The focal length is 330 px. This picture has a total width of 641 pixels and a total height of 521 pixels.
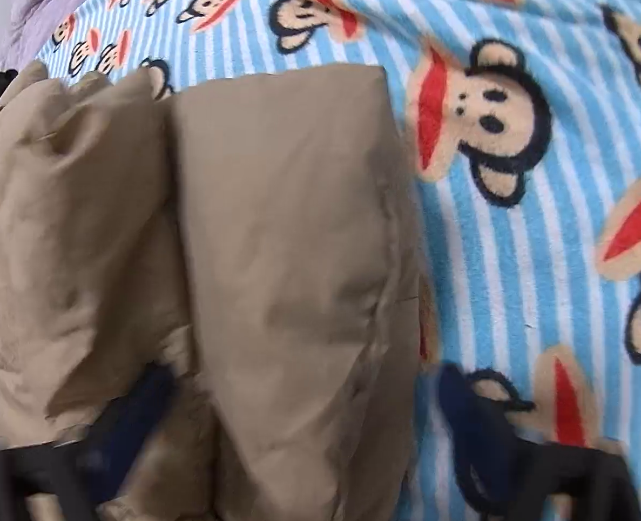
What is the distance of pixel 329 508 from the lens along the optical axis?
78mm

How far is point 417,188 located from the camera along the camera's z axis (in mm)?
144

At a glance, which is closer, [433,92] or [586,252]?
[586,252]

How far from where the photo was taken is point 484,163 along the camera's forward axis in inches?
5.18

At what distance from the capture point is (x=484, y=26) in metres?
0.119

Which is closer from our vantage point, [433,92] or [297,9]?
[433,92]

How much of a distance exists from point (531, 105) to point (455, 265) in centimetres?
8.4

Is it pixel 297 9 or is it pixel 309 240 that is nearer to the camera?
pixel 309 240

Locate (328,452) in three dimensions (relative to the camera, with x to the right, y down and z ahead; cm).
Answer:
(0.3, 5.1, 7.8)

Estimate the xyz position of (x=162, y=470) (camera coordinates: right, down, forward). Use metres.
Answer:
(-0.056, 0.075, 0.092)

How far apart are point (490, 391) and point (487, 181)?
91 millimetres

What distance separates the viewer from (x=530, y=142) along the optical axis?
0.394 ft

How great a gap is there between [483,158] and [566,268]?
0.060 metres

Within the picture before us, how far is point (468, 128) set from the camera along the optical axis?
0.134 metres

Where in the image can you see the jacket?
(255, 256)

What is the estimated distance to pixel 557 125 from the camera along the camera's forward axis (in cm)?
11.1

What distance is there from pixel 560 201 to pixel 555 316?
0.049 meters

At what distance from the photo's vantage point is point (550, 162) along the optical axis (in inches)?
4.56
